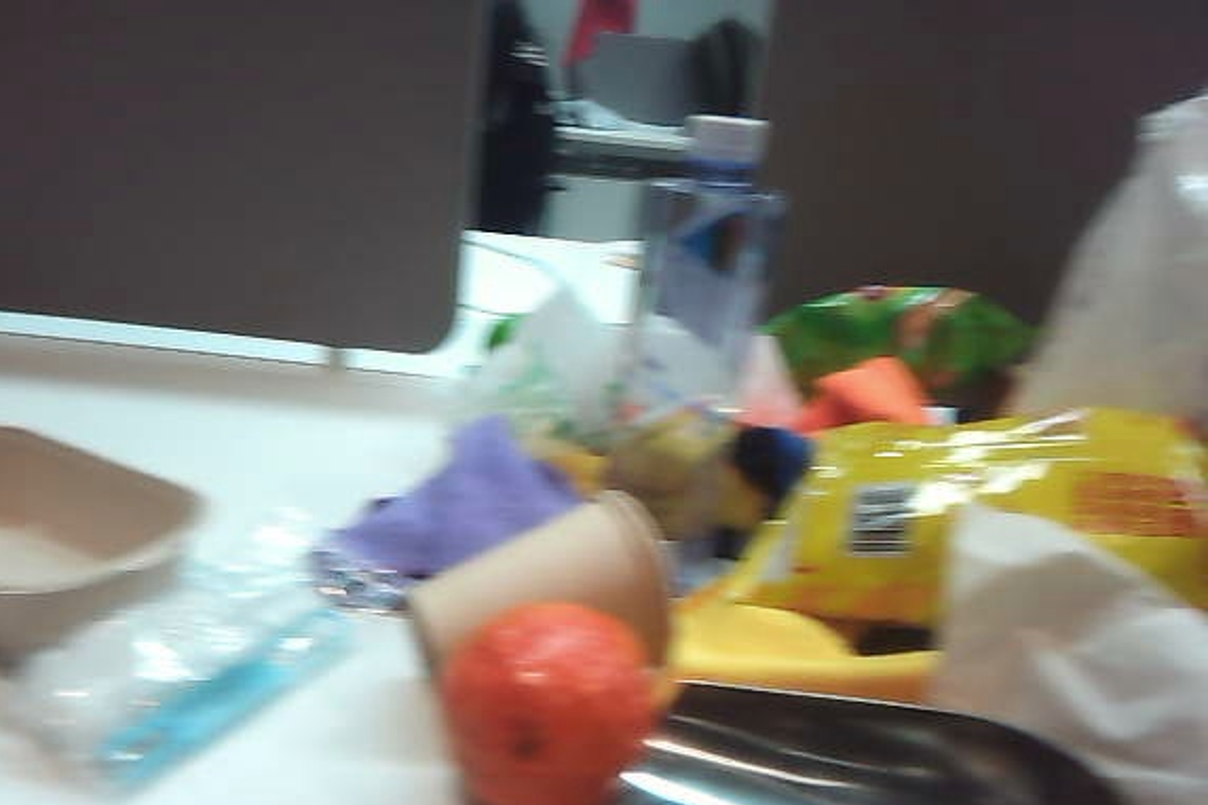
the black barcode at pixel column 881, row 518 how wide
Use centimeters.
2.4 cm
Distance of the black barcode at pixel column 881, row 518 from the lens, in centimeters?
Estimated at 41.4 cm.
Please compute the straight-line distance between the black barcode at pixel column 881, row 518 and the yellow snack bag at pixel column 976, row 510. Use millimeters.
I get 40 mm.
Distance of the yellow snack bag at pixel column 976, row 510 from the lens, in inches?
It's roughly 15.2 in from the lens.
